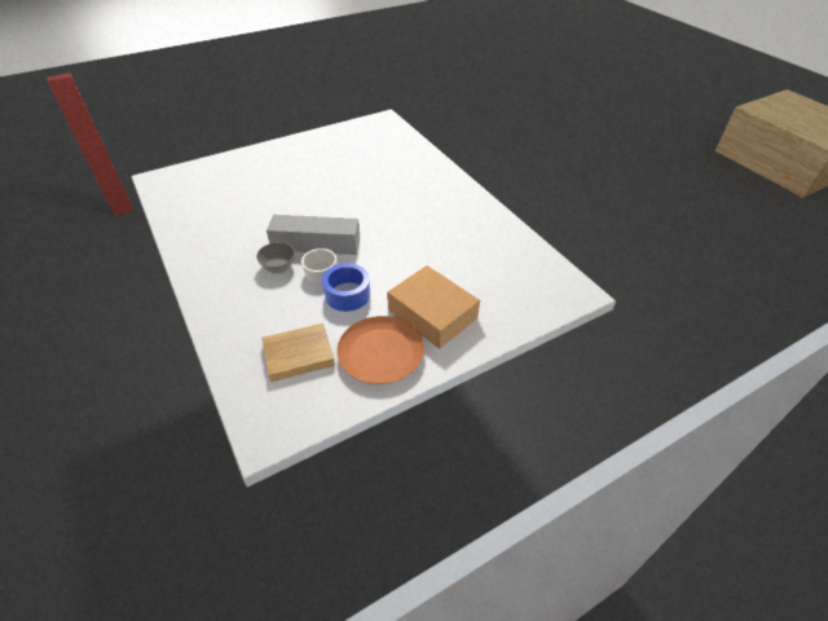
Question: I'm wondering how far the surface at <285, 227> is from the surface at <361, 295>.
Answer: 273 millimeters

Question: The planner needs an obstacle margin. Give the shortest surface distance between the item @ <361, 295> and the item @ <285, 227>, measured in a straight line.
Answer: 84 millimeters

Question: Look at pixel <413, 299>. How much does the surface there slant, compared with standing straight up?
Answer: 89 degrees

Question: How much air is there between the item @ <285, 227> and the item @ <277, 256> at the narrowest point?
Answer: 14 millimeters

